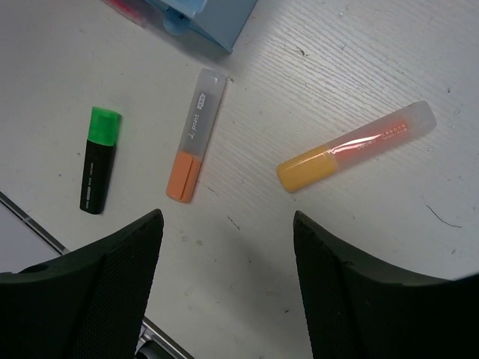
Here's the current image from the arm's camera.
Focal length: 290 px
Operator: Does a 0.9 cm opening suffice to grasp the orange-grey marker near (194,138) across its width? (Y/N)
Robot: N
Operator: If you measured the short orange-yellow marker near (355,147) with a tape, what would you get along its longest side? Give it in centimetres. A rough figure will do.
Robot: My estimate is 12 cm.
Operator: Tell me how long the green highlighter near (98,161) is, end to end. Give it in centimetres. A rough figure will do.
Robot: 10 cm end to end.
